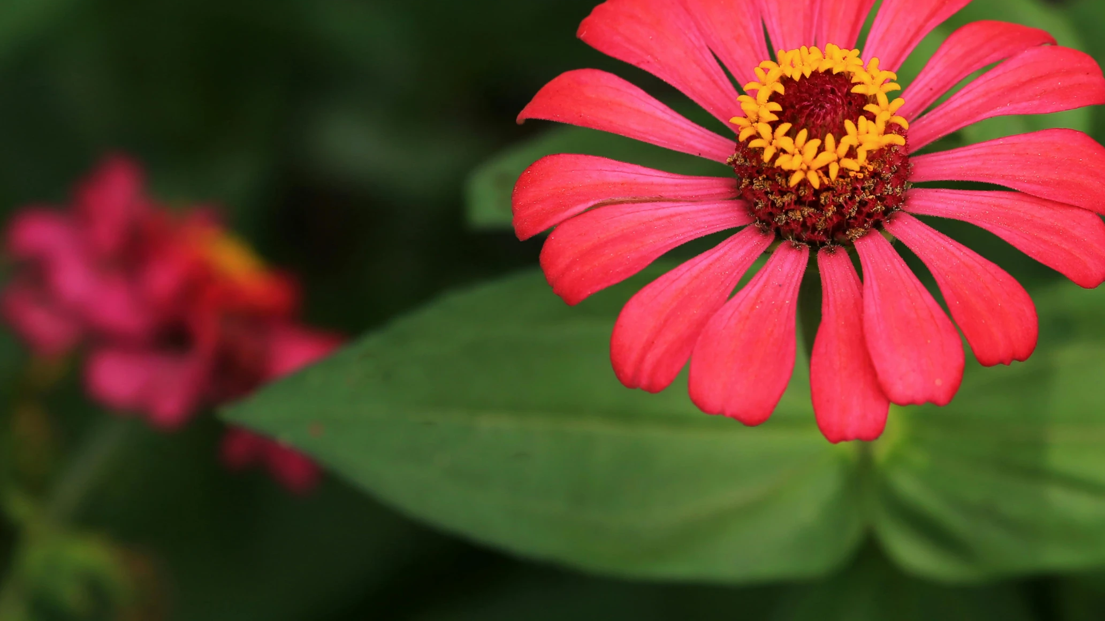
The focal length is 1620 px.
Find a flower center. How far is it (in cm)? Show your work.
Pixel: (820, 145)
Opposite edges: (813, 47), (828, 243)
Span in pixels = √((828 − 813)² + (243 − 47)²) = 197 px
True span ≈ 2.0 cm
Depth = focal length × true span ÷ span in pixels = 1620 × 2.0 ÷ 197 = 16.4 cm
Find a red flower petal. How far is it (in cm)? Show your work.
Pixel: (596, 188)
Opposite edges: (511, 195), (732, 180)
Span in pixels = √((732 − 511)² + (195 − 180)²) = 222 px
True span ≈ 2.2 cm
Depth = focal length × true span ÷ span in pixels = 1620 × 2.2 ÷ 222 = 16.1 cm
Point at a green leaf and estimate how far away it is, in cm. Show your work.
Pixel: (563, 443)
Opposite edges: (231, 407), (860, 523)
Span in pixels = √((860 − 231)² + (523 − 407)²) = 640 px
True span ≈ 7.3 cm
Depth = focal length × true span ÷ span in pixels = 1620 × 7.3 ÷ 640 = 18.5 cm
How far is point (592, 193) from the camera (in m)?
0.157
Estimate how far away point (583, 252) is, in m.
0.153
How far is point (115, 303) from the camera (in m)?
0.210
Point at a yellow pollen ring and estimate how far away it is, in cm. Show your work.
Pixel: (815, 148)
Opposite edges: (730, 119), (906, 120)
Span in pixels = √((906 − 730)² + (120 − 119)²) = 176 px
True span ≈ 1.8 cm
Depth = focal length × true span ÷ span in pixels = 1620 × 1.8 ÷ 176 = 16.6 cm
